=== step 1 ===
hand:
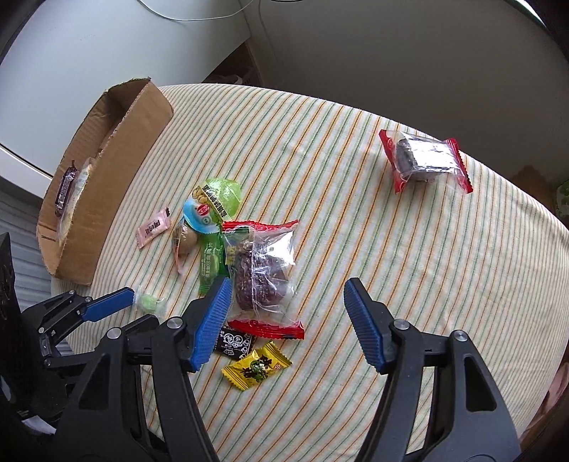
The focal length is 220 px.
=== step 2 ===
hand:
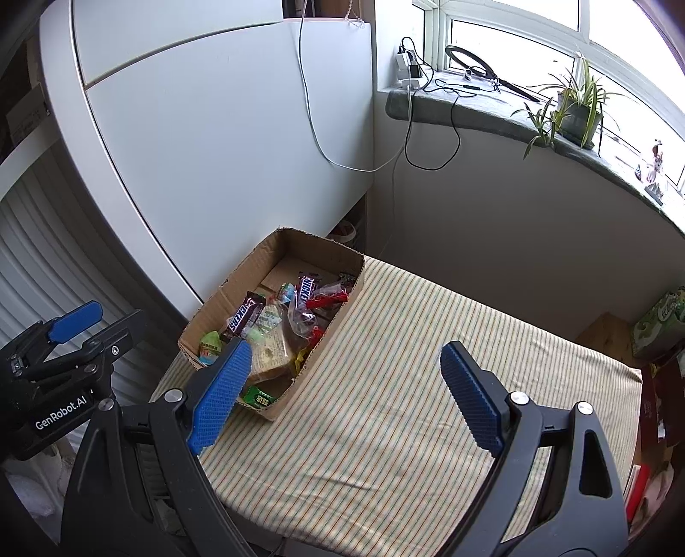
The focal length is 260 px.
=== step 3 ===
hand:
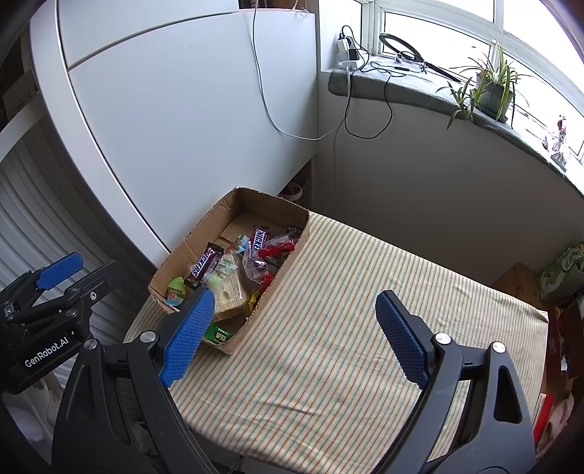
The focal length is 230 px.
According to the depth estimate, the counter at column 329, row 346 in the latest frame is 29.5cm from the camera.
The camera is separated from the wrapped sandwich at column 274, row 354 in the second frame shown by 31.1cm.
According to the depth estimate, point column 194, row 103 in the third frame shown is 30.1cm from the camera.
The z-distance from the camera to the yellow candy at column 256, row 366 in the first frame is 12.8cm.
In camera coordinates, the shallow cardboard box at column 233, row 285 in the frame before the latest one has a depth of 38.2cm.
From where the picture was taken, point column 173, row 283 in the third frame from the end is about 16.9cm away.
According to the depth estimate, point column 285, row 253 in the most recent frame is 34.6cm from the camera.
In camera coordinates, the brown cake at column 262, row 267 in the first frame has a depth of 13.5cm.
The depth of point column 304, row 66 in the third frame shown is 50.4cm.
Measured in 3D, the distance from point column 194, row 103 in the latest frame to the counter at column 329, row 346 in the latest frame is 43.4cm.
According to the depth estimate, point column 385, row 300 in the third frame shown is 9.3cm from the camera.
